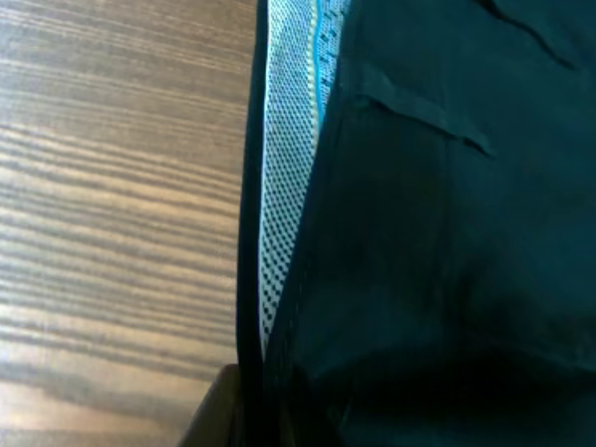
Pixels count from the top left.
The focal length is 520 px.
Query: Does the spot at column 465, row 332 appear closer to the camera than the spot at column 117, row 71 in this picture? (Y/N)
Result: N.
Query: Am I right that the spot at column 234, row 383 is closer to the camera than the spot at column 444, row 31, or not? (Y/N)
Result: Y.
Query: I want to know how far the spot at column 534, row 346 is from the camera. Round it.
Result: Approximately 11 inches.
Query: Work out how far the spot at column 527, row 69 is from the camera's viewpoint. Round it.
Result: Approximately 11 inches.
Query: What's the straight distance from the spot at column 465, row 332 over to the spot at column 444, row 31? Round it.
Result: Approximately 6 inches.
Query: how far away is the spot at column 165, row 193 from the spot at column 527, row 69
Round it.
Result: Approximately 8 inches.
